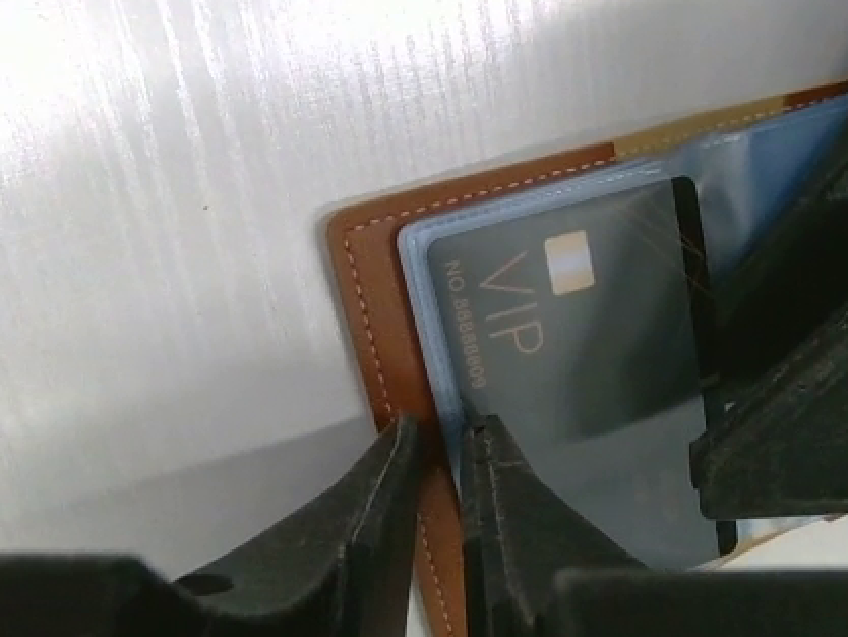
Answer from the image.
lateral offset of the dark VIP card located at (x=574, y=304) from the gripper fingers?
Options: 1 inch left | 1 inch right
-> 1 inch right
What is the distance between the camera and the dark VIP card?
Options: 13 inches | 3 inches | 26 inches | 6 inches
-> 6 inches
